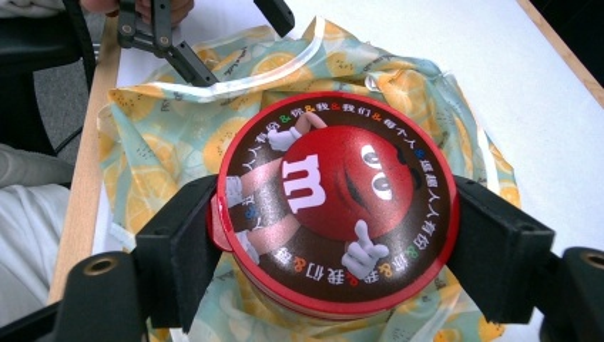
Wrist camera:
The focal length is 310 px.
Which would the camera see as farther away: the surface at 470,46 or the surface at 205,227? The surface at 470,46.
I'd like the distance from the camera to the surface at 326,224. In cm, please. About 7.9 cm.
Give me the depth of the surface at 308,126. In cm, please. About 9.2 cm.
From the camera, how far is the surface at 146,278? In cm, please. About 6.6 cm.
